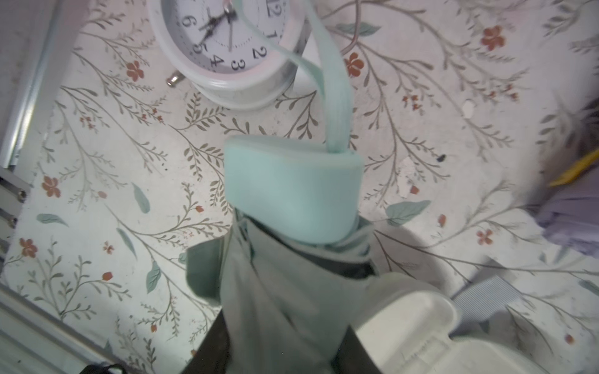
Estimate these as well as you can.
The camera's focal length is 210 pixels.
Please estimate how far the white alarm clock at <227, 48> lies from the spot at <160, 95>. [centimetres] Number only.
8
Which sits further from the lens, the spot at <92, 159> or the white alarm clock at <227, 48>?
spot at <92, 159>
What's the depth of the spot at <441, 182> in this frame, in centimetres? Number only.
15
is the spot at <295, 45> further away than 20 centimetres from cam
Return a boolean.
false
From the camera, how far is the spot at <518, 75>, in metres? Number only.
0.14
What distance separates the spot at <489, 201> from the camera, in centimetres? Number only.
15
